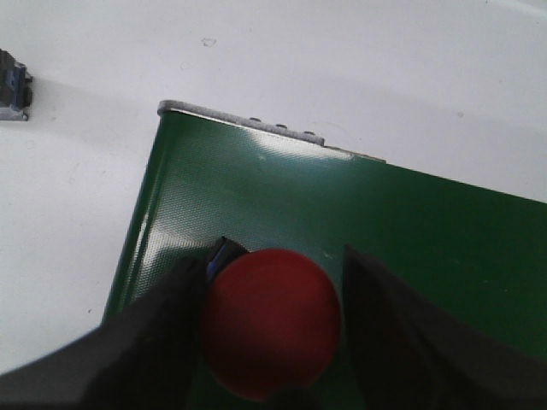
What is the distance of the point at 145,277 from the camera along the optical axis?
0.594ft

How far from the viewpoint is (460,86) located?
0.302m

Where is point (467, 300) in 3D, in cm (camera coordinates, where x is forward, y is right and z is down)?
(20.0, 9.1, 5.4)

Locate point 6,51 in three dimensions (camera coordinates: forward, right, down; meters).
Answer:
(0.235, -0.149, -0.075)

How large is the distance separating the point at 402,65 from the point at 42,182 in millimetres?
247

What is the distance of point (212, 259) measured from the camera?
172 mm

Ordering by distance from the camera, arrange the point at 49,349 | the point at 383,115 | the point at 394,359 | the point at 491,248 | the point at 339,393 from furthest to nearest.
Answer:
the point at 383,115
the point at 49,349
the point at 491,248
the point at 339,393
the point at 394,359

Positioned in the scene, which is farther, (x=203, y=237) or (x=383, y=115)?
(x=383, y=115)

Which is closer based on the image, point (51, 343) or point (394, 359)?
point (394, 359)

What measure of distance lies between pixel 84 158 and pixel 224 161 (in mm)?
108

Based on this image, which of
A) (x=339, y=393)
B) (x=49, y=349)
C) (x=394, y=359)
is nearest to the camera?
(x=394, y=359)

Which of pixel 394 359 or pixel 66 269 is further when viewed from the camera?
pixel 66 269

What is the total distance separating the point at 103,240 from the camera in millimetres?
246

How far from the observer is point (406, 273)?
0.198 meters

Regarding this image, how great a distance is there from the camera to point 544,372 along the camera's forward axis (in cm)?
6.6

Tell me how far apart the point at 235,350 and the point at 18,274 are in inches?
7.25

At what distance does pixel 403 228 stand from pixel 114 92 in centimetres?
19.0

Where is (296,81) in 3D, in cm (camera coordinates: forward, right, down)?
(28.3, 1.5, -7.1)

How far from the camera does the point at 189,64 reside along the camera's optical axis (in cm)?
27.4

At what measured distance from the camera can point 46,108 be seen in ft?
0.837

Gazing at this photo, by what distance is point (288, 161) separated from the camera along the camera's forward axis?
0.200 metres

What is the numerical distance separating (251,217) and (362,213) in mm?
53
